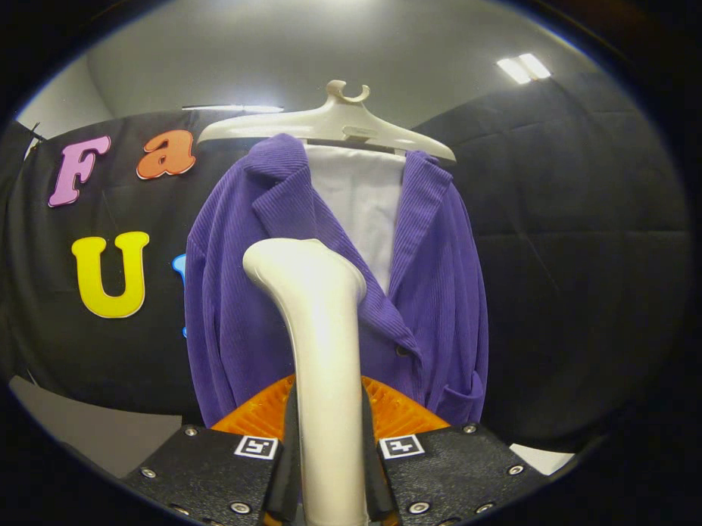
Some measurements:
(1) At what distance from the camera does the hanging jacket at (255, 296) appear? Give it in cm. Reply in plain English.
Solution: About 21.0 cm from the camera.
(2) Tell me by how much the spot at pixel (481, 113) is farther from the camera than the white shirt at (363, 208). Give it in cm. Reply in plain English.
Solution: Approximately 38.7 cm.
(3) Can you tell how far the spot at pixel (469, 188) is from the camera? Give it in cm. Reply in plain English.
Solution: Roughly 77.1 cm from the viewpoint.
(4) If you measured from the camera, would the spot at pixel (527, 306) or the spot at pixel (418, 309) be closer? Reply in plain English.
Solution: Should be the spot at pixel (418, 309).
